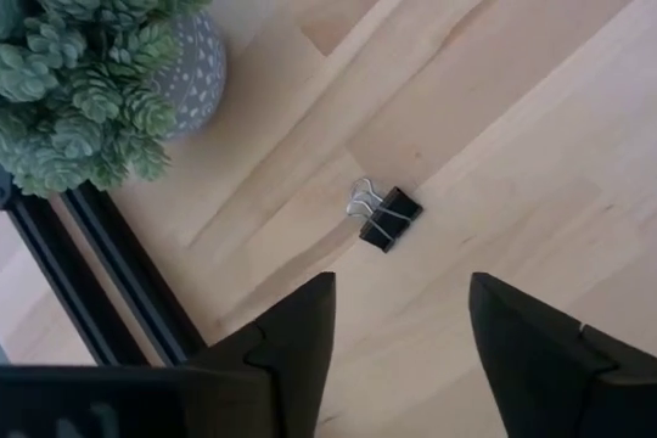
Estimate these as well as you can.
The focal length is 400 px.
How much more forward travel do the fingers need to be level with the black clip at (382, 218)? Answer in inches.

4.1 in ahead.

